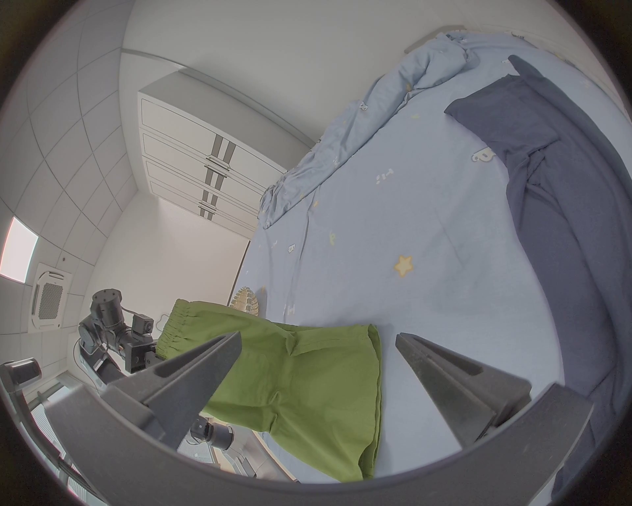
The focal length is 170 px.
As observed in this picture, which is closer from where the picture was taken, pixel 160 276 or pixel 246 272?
pixel 246 272

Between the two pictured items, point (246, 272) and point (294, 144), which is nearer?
point (246, 272)

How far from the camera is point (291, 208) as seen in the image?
86.2cm

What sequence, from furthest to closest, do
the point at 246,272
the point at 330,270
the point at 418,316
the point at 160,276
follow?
1. the point at 160,276
2. the point at 246,272
3. the point at 330,270
4. the point at 418,316

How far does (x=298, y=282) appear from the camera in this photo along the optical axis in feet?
1.633

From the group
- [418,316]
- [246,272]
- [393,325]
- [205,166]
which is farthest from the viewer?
[205,166]

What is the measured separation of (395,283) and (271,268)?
575 mm

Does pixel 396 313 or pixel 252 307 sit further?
pixel 252 307

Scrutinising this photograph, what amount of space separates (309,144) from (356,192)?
1.463 m

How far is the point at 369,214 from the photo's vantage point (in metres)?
0.370

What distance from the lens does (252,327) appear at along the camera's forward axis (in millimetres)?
259

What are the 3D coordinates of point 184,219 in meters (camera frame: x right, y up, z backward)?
(-2.483, 0.634, -2.723)

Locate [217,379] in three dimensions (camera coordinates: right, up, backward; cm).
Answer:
(-4.7, -6.1, -6.3)

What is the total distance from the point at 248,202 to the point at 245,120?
850 millimetres

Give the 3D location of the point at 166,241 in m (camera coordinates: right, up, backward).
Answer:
(-2.798, 0.211, -2.561)

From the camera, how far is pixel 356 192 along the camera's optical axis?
445 millimetres

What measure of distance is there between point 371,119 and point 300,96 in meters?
1.148

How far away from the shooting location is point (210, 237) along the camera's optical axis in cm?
300.0

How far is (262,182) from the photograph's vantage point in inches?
58.26

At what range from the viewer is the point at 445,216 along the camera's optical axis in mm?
220

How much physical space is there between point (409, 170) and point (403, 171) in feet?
0.052

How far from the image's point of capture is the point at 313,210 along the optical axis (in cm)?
63.0

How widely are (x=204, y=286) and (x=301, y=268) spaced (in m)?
3.254
